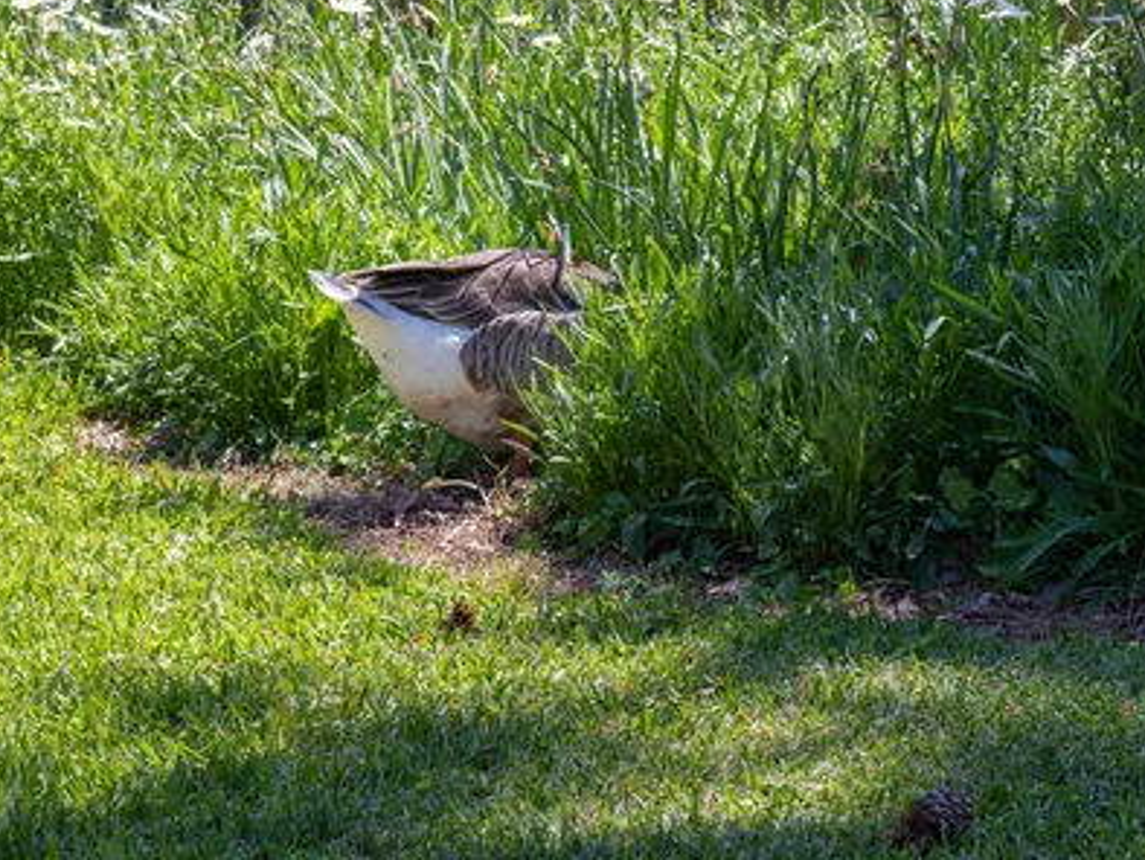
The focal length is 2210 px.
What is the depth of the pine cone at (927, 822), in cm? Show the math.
Endpoints: (891, 835), (974, 814)
Real span ≈ 12.1 cm
Span in the image = √((974 - 891)² + (835 - 814)²) = 86 px
Depth = focal length × real span / span in the image = 2210 × 12.1 / 86 = 310.9 cm
